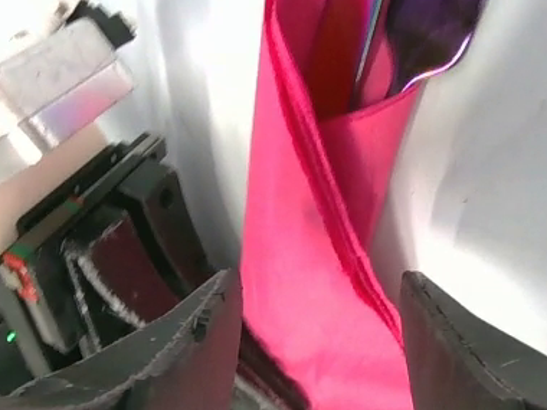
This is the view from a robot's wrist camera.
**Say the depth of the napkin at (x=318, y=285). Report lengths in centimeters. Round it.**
~19 cm.

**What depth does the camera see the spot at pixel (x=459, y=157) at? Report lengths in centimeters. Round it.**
~15 cm.

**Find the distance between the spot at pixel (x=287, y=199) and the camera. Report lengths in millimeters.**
~182 mm.

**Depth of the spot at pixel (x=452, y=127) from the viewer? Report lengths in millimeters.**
~146 mm.

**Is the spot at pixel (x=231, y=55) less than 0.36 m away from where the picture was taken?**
Yes.

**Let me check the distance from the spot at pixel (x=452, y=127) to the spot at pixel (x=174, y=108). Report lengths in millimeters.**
~126 mm.

